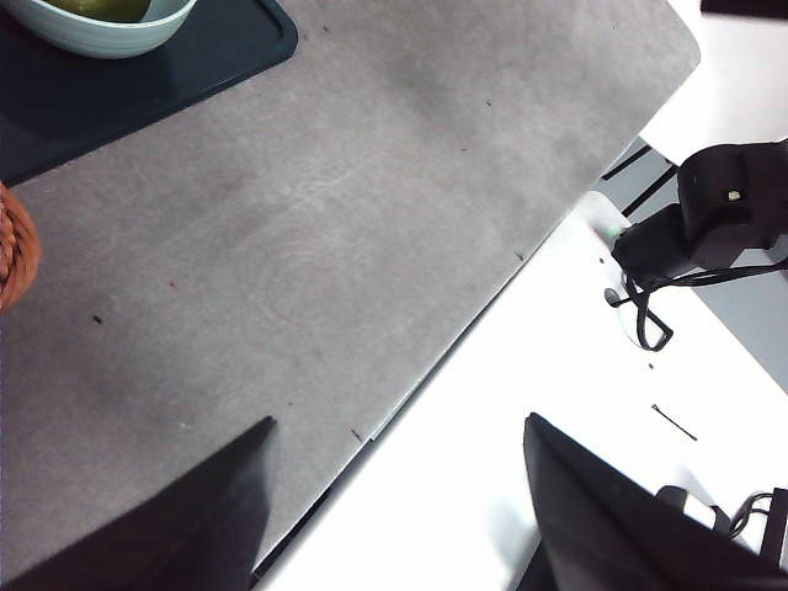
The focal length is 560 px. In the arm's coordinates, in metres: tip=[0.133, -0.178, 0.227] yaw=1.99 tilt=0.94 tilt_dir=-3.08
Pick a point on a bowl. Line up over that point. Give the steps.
Bowl: at (91, 37)
Going straight down, the gripper lands at: (228, 530)
Gap right in the image ~ -0.123 m
Gap up in the image ~ 0.253 m
Image right, in the arm's axes = (cos(yaw), sin(yaw)) = (cos(1.99), sin(1.99)) = (-0.407, 0.913)
Image up, in the arm's axes = (-sin(yaw), cos(yaw)) = (-0.913, -0.407)
Move = gap right * image right + gap up * image up = -0.123 * (-0.407, 0.913) + 0.253 * (-0.913, -0.407) = (-0.181, -0.215) m
Target = tip + move = (0.133, -0.178) + (-0.181, -0.215) = (-0.048, -0.393) m
Distance to move = sqrt((-0.181)**2 + (-0.215)**2) = 0.281 m
Lined up before moving (within 0.02 m)? 0.281 >= 0.02, so no
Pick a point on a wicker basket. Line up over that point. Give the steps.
Wicker basket: at (20, 246)
Going straight down, the gripper lands at: (228, 530)
Gap right in the image ~ -0.113 m
Gap up in the image ~ 0.098 m
Image right, in the arm's axes = (cos(yaw), sin(yaw)) = (cos(1.99), sin(1.99)) = (-0.407, 0.913)
Image up, in the arm's axes = (-sin(yaw), cos(yaw)) = (-0.913, -0.407)
Move = gap right * image right + gap up * image up = -0.113 * (-0.407, 0.913) + 0.098 * (-0.913, -0.407) = (-0.043, -0.143) m
Target = tip + move = (0.133, -0.178) + (-0.043, -0.143) = (0.090, -0.321) m
Distance to move = sqrt((-0.043)**2 + (-0.143)**2) = 0.149 m
Lined up before moving (within 0.02 m)? 0.149 >= 0.02, so no
